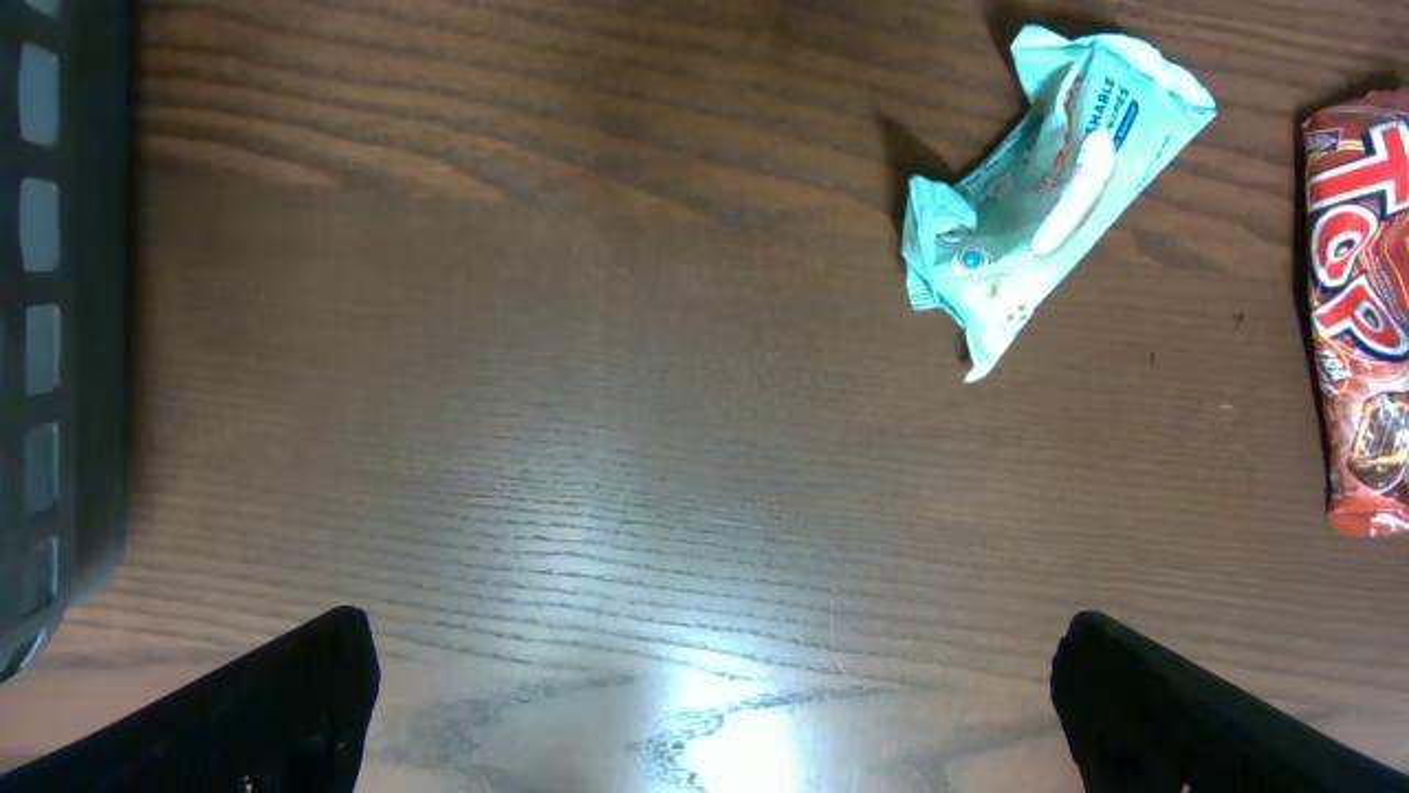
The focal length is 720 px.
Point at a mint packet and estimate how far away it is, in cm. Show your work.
Position in the image: (1000, 232)
Endpoints: (913, 305), (1144, 42)
Span in the image = √((1144 − 913)² + (305 − 42)²) = 350 px
Actual span ≈ 11.3 cm
Depth = focal length × actual span / span in the image = 720 × 11.3 / 350 = 23.2 cm
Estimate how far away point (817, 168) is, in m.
0.27
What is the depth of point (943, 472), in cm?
28.5
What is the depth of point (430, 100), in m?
0.26
